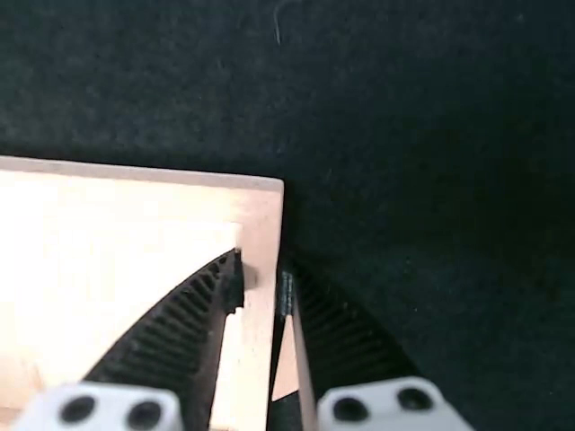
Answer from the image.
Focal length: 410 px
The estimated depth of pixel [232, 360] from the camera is 6 inches.
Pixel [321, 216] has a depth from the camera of 5 inches.
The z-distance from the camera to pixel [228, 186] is 4 inches.
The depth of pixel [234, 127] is 4 inches.
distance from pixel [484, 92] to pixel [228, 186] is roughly 3 inches
